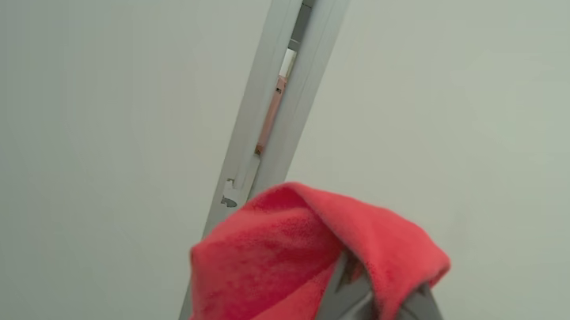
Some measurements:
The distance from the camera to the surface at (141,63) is 46.1 cm.
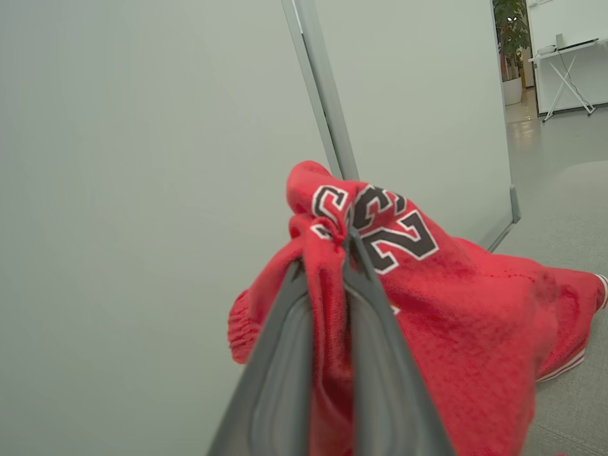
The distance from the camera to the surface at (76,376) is 43.0 cm.
